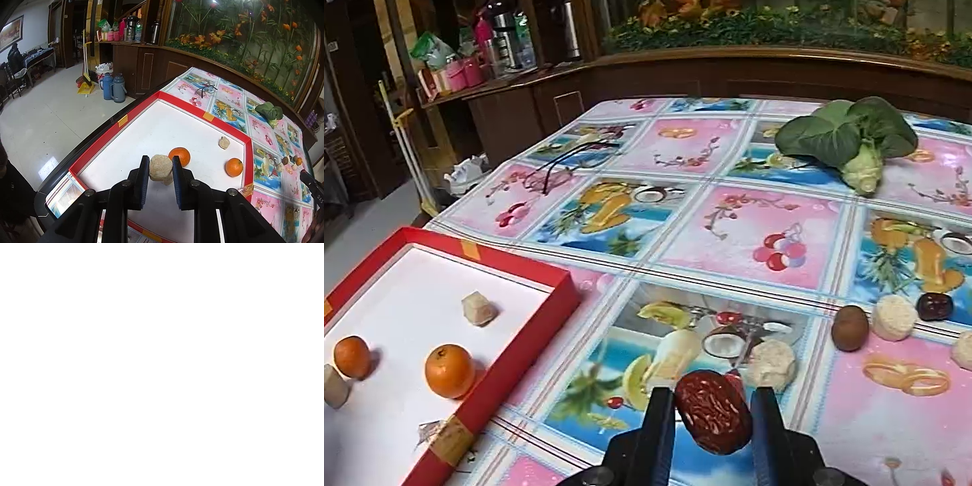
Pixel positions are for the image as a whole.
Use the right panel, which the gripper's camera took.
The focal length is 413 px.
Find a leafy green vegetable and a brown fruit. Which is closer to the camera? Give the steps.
Leafy green vegetable: at (848, 137), depth: about 33.9 cm
Brown fruit: at (848, 328), depth: about 21.8 cm
Depths: 21.8 < 33.9
Closer: brown fruit
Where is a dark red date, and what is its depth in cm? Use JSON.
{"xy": [714, 411], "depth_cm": 11.3}
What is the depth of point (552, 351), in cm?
25.2
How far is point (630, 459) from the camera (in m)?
0.086
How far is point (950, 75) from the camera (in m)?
0.852
